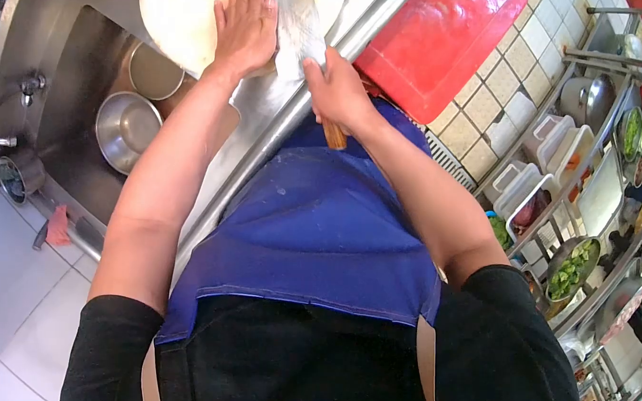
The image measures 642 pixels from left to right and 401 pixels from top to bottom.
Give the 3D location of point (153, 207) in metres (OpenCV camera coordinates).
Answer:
(-0.182, 0.010, 0.285)

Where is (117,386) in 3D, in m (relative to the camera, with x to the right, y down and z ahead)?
(-0.138, 0.139, 0.140)

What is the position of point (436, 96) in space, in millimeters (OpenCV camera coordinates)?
(353, -299, 790)

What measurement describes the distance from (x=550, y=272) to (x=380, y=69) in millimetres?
1134

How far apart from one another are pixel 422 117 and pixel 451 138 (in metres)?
0.698

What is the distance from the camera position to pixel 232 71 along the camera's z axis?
0.353 metres

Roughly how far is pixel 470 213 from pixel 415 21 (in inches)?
24.28

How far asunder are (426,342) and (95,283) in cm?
29.0

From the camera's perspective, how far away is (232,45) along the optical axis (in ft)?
1.197

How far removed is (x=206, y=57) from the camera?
0.418 metres

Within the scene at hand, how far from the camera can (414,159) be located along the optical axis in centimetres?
35.6

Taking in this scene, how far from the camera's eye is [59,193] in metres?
0.636

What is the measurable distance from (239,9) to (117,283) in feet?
1.342

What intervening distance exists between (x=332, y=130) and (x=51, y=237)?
83.1 centimetres

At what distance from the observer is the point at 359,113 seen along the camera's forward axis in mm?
365

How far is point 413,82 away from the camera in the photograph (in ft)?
2.524

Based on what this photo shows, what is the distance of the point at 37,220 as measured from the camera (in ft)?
1.890

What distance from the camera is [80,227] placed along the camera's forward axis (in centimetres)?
65.6
